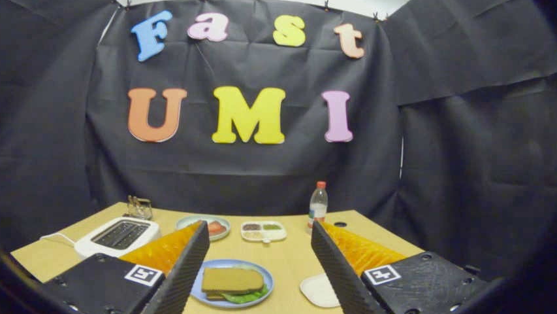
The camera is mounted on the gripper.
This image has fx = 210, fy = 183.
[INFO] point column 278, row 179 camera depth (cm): 102
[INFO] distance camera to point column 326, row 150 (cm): 106
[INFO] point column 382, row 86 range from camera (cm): 105
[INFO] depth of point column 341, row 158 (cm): 109
